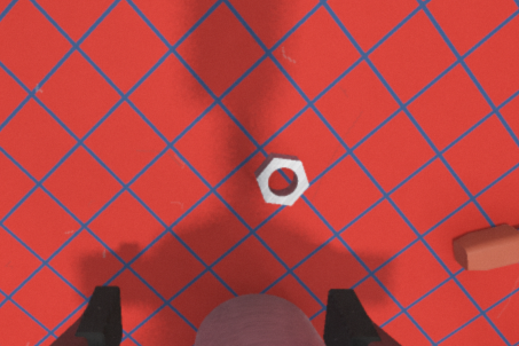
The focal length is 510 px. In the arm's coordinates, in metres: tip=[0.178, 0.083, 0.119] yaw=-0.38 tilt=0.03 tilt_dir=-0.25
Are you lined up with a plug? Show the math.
Plug: pixel (501, 245)
Spot straight below the gripper: (216, 258)
Gap right in the picture ≈ 0.100 m
Gap up in the picture ≈ 0.010 m
Picture right, in the arm's axes = (cos(yaw), sin(yaw)) = (cos(-0.38), sin(-0.38)) = (0.929, -0.371)
Picture up, in the arm's axes = (-sin(yaw), cos(yaw)) = (0.371, 0.929)
Move = gap right * picture right + gap up * picture up = 0.100 * (0.929, -0.371) + 0.010 * (0.371, 0.929) = (0.097, -0.028) m
New position = tip + move = (0.178, 0.083) + (0.097, -0.028) = (0.275, 0.055) m
Distance to move = sqrt(0.097^2 + (-0.028)^2) = 0.101 m
Lined up (within 0.02 m)? 0.101 >= 0.02, so no
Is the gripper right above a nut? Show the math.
Nut: pixel (284, 193)
Spot straight below the gripper: (216, 258)
Gap right in the picture ≈ 0.024 m
Gap up in the picture ≈ 0.028 m
Picture right, in the arm's axes = (cos(yaw), sin(yaw)) = (cos(-0.38), sin(-0.38)) = (0.929, -0.371)
Picture up, in the arm's axes = (-sin(yaw), cos(yaw)) = (0.371, 0.929)
Move = gap right * picture right + gap up * picture up = 0.024 * (0.929, -0.371) + 0.028 * (0.371, 0.929) = (0.033, 0.017) m
New position = tip + move = (0.178, 0.083) + (0.033, 0.017) = (0.211, 0.100) m
Distance to move = sqrt(0.033^2 + 0.017^2) = 0.037 m
Lined up (within 0.02 m)? 0.037 >= 0.02, so no
